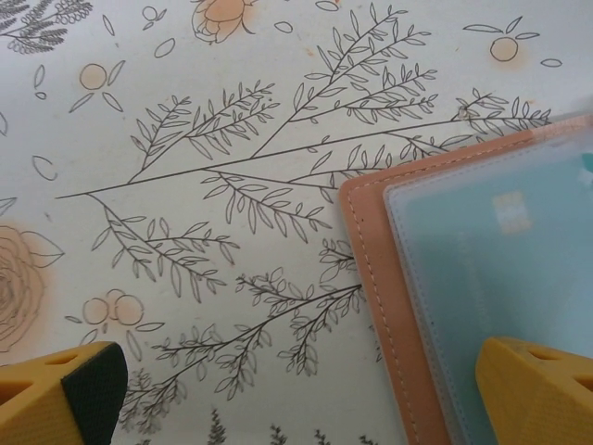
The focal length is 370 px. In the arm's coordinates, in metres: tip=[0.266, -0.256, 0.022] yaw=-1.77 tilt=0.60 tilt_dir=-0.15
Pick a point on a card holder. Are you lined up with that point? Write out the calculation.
Card holder: at (417, 391)
Spot straight below the gripper: (301, 348)
Offset right in the picture ≈ 0.032 m
Offset up in the picture ≈ -0.012 m
Picture right, in the arm's axes = (cos(yaw), sin(yaw)) = (cos(-1.77), sin(-1.77)) = (-0.198, -0.980)
Picture up, in the arm's axes = (-sin(yaw), cos(yaw)) = (0.980, -0.198)
Move = offset right × picture right + offset up × picture up = 0.032 × (-0.198, -0.980) + (-0.012) × (0.980, -0.198) = (-0.018, -0.029) m
Target = tip + move = (0.266, -0.256) + (-0.018, -0.029) = (0.248, -0.285) m
Distance to move = √((-0.018)² + (-0.029)²) = 0.034 m
Lined up (within 0.02 m)? 0.034 ≥ 0.02, so no
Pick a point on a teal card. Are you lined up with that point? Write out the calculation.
Teal card: at (495, 234)
Spot straight below the gripper: (301, 348)
Offset right in the picture ≈ 0.054 m
Offset up in the picture ≈ 0.031 m
Picture right, in the arm's axes = (cos(yaw), sin(yaw)) = (cos(-1.77), sin(-1.77)) = (-0.198, -0.980)
Picture up, in the arm's axes = (-sin(yaw), cos(yaw)) = (0.980, -0.198)
Move = offset right × picture right + offset up × picture up = 0.054 × (-0.198, -0.980) + 0.031 × (0.980, -0.198) = (0.020, -0.059) m
Target = tip + move = (0.266, -0.256) + (0.020, -0.059) = (0.286, -0.315) m
Distance to move = √(0.020² + (-0.059)²) = 0.062 m
Lined up (within 0.02 m)? 0.062 ≥ 0.02, so no
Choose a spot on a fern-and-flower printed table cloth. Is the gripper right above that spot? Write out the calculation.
Fern-and-flower printed table cloth: at (183, 138)
Spot straight below the gripper: (301, 348)
Offset right in the picture ≈ -0.036 m
Offset up in the picture ≈ 0.065 m
Picture right, in the arm's axes = (cos(yaw), sin(yaw)) = (cos(-1.77), sin(-1.77)) = (-0.198, -0.980)
Picture up, in the arm's axes = (-sin(yaw), cos(yaw)) = (0.980, -0.198)
Move = offset right × picture right + offset up × picture up = -0.036 × (-0.198, -0.980) + 0.065 × (0.980, -0.198) = (0.071, 0.022) m
Target = tip + move = (0.266, -0.256) + (0.071, 0.022) = (0.337, -0.234) m
Distance to move = √(0.071² + 0.022²) = 0.074 m
Lined up (within 0.02 m)? 0.074 ≥ 0.02, so no
